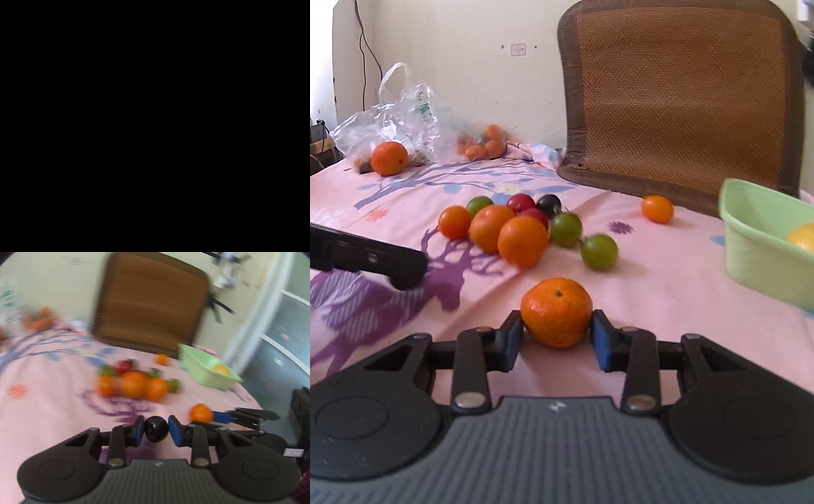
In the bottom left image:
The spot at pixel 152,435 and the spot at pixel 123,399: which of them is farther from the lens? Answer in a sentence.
As for the spot at pixel 152,435 and the spot at pixel 123,399, the farther away is the spot at pixel 123,399.
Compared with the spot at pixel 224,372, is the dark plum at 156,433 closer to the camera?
Yes.
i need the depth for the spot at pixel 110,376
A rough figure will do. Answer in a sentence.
The photo places the spot at pixel 110,376 at a depth of 20 cm.
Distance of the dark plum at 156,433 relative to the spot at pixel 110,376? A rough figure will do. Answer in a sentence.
The dark plum at 156,433 lies at a distance from the spot at pixel 110,376 of about 11 cm.
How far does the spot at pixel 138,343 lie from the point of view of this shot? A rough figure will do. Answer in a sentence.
The spot at pixel 138,343 has a depth from the camera of 43 cm.
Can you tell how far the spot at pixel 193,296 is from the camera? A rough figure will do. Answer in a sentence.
The spot at pixel 193,296 sits 44 cm from the camera.
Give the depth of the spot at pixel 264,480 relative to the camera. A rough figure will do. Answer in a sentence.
In camera coordinates, the spot at pixel 264,480 has a depth of 4 cm.
